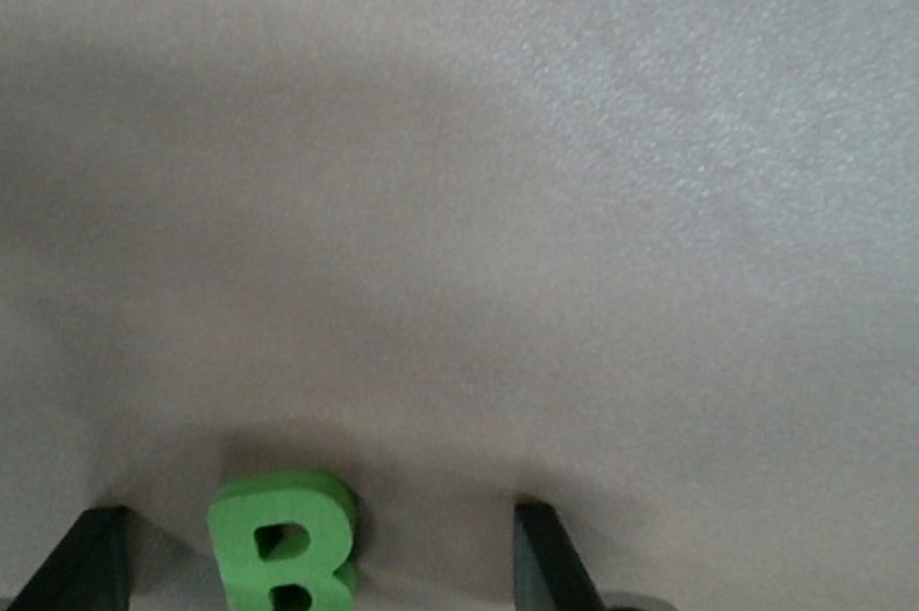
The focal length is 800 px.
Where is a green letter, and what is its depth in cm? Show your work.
Pixel: (279, 527)
Edges: (220, 572), (350, 550)
Size in pixels = √((350 − 220)² + (572 − 550)²) = 132 px
Real size ≈ 2.3 cm
Depth = focal length × real size ÷ size in pixels = 800 × 2.3 ÷ 132 = 13.9 cm
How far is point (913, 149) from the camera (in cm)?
13.3
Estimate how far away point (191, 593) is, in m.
0.151
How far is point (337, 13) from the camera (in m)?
0.131
